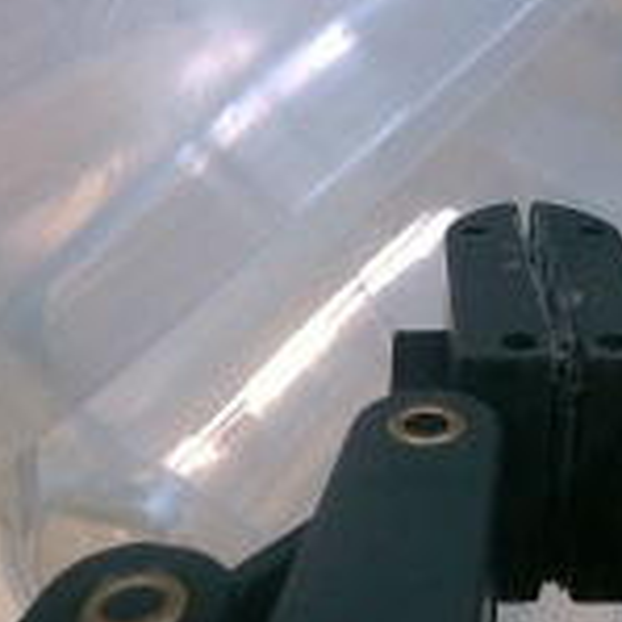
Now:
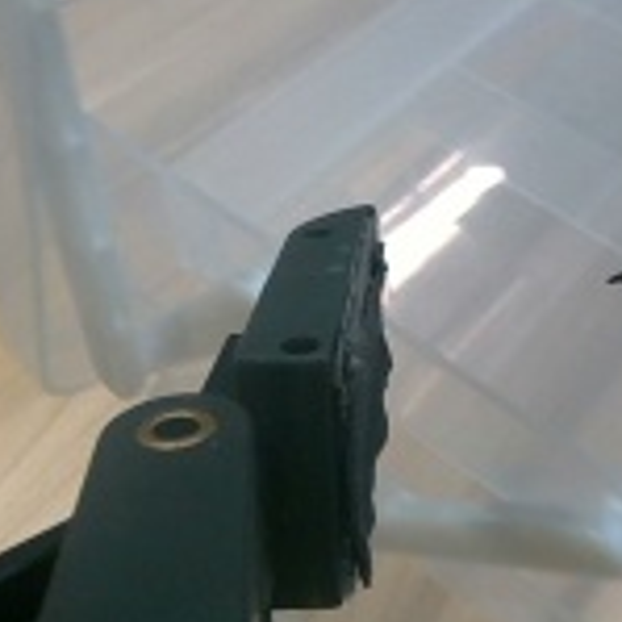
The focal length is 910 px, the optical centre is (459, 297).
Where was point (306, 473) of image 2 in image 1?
on the gripper
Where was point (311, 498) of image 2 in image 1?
on the gripper
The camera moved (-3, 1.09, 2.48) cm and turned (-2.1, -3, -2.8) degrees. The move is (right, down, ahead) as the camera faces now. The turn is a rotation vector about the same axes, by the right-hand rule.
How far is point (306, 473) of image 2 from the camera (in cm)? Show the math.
Match in image 1: it moves with the camera, so can't triangulate
Estimated depth ≈ 8.2 cm
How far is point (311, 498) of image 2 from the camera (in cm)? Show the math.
Match in image 1: it moves with the camera, so can't triangulate
Estimated depth ≈ 8.3 cm
